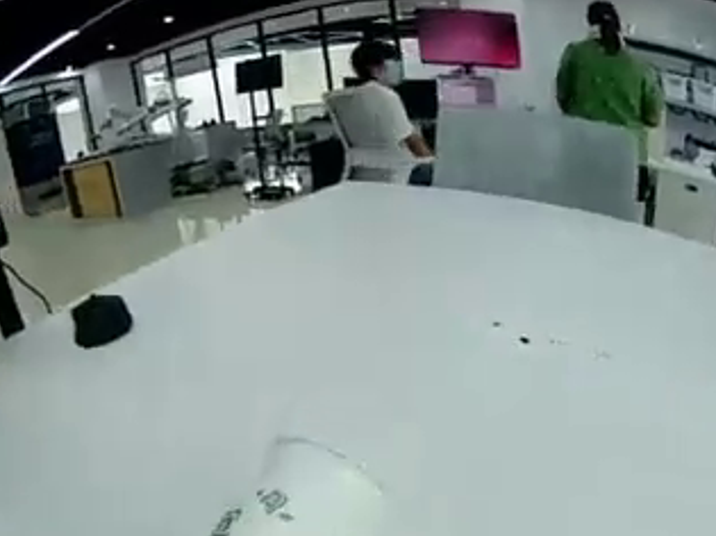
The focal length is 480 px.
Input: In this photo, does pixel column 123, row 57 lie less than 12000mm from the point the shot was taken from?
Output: yep
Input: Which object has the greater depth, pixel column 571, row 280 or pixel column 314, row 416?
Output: pixel column 571, row 280
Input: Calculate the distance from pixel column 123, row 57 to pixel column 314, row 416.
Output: about 6435mm
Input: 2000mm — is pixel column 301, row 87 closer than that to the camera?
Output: nope
